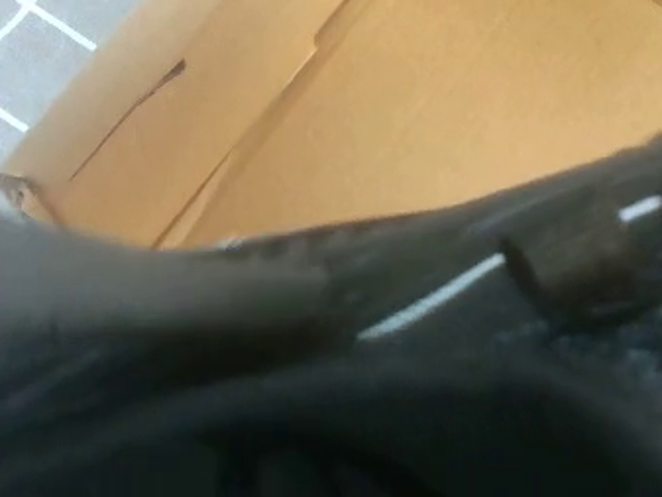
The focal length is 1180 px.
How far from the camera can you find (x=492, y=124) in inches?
15.24

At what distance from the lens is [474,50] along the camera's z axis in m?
0.39

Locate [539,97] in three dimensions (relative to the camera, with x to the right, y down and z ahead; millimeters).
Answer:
(68, -49, 391)

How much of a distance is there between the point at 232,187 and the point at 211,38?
0.264ft

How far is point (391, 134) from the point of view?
0.39 meters

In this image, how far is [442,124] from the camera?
387 mm

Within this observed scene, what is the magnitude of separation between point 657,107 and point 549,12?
47 mm

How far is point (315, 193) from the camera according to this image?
1.243 feet

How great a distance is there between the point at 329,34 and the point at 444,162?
0.182ft

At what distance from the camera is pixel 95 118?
11.10 inches

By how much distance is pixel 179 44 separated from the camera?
29.5 cm

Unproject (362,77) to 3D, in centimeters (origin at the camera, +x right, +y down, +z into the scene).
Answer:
(1.0, -5.5, 38.8)

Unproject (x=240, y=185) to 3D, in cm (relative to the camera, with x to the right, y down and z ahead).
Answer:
(-2.9, -2.0, 38.0)

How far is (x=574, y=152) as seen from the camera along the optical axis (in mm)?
386

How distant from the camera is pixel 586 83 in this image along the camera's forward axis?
15.48 inches
